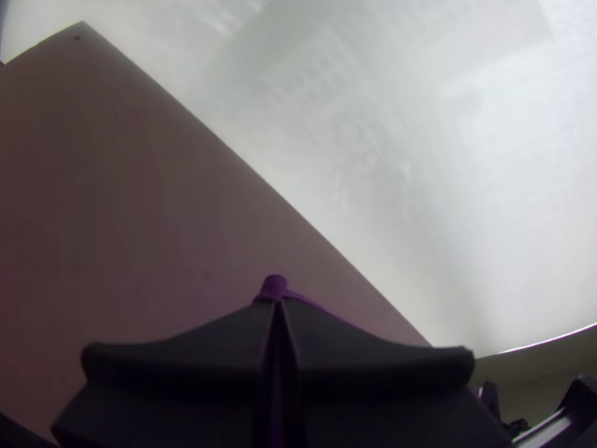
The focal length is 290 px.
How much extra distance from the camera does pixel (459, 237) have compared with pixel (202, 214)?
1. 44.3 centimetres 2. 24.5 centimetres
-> 2
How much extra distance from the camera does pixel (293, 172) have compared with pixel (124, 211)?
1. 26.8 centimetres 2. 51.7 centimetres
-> 1
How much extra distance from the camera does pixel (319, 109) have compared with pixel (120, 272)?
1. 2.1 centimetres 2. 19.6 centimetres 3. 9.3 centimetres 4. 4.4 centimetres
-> 2
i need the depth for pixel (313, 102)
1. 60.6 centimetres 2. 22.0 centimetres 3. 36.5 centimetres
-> 3
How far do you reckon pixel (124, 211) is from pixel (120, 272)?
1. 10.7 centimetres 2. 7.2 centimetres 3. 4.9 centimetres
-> 3
